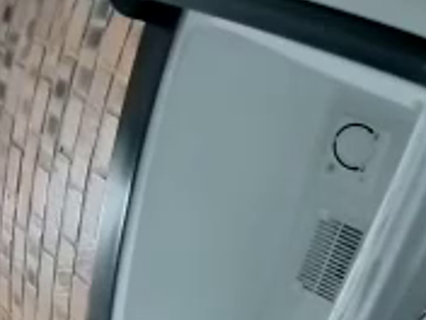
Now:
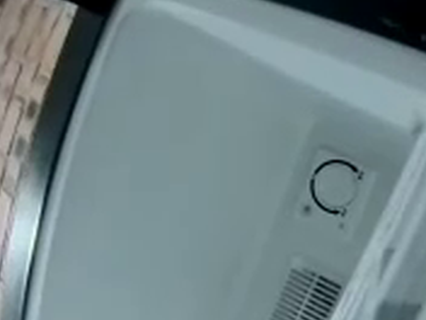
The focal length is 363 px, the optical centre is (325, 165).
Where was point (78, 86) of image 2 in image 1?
[154, 90]
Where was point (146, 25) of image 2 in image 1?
[206, 38]
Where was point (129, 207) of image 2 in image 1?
[195, 180]
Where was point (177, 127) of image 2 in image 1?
[229, 113]
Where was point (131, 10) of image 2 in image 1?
[194, 27]
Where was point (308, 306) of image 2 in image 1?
[335, 251]
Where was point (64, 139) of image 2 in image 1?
[146, 135]
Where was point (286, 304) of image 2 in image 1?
[316, 250]
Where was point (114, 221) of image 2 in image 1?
[185, 192]
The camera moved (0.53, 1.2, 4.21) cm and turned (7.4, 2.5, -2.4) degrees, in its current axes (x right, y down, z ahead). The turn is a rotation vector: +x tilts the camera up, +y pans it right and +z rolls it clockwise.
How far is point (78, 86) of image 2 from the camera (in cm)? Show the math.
In image 1: (154, 90)
Lens distortion: too large to triangulate
Depth ≈ 12.0 cm
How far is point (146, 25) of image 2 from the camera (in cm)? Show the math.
In image 1: (206, 38)
Lens distortion: too large to triangulate
Depth ≈ 12.2 cm
